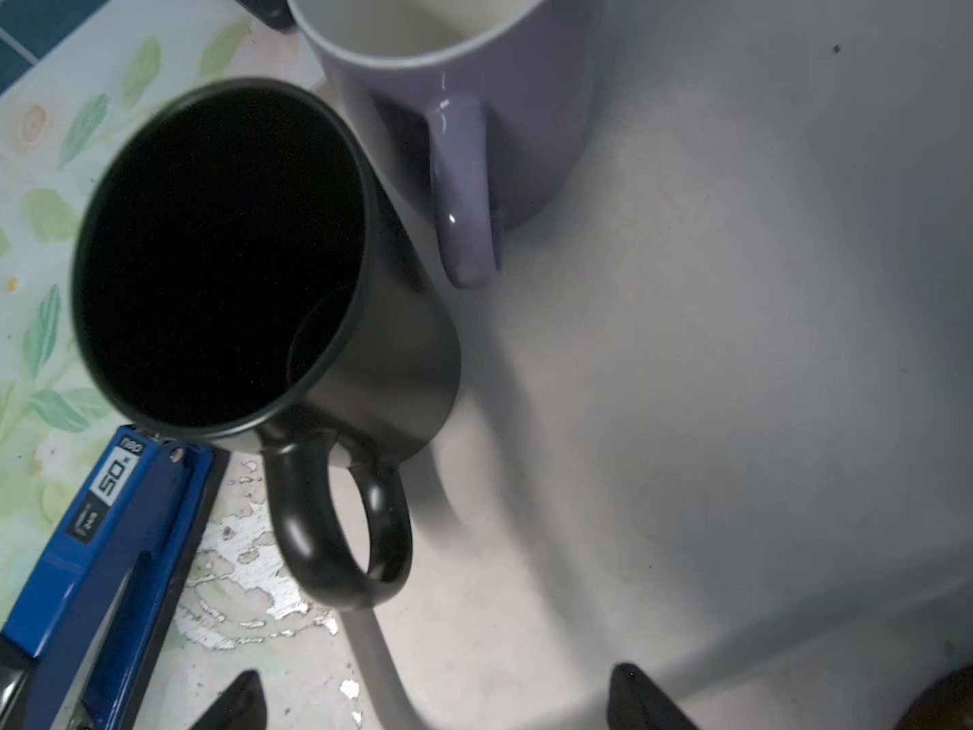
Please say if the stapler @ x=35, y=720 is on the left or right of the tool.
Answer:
left
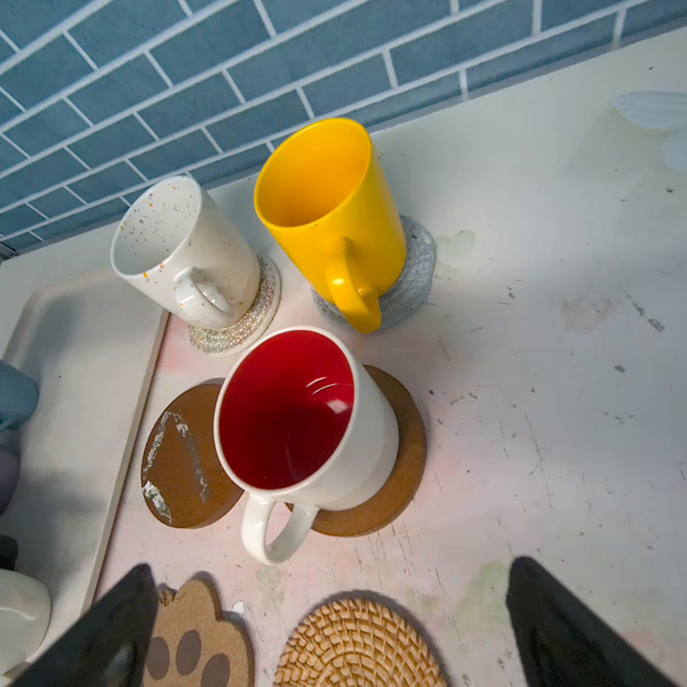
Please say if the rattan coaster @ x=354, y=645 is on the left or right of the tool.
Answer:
right
